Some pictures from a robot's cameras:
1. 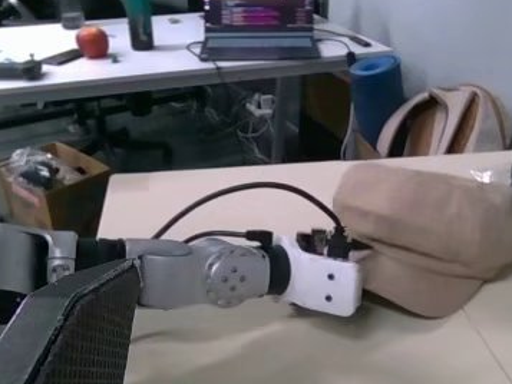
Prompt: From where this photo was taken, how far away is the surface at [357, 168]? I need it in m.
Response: 0.623

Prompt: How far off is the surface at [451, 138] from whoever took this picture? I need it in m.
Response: 1.502

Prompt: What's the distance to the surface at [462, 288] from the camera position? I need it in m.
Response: 0.589

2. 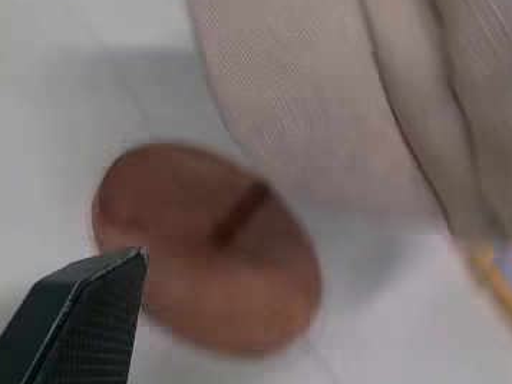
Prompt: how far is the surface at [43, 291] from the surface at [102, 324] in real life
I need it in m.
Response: 0.010

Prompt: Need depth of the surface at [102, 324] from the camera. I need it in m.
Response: 0.082

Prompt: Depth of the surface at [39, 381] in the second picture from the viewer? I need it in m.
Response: 0.064

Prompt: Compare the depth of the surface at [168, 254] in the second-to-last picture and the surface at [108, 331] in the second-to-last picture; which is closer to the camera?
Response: surface at [108, 331] in the second-to-last picture

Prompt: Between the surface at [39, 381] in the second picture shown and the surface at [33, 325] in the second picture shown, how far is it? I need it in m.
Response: 0.009

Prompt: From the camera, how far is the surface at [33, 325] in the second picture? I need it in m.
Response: 0.071

